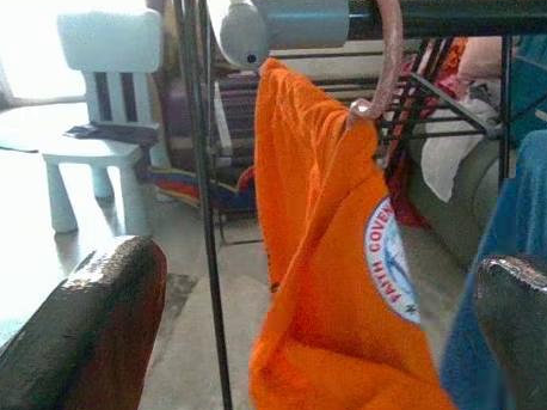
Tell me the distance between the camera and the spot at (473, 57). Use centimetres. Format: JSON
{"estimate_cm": 127.4}
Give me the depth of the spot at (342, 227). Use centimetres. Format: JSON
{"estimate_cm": 28.9}
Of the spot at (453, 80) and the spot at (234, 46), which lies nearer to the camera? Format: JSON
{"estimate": "spot at (234, 46)"}
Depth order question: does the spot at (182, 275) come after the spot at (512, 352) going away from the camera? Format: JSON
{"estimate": true}
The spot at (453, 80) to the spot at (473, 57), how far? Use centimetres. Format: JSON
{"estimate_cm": 7.3}
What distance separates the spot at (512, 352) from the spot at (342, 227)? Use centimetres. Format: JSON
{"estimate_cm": 20.6}
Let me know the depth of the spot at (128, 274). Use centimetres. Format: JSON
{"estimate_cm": 8.2}
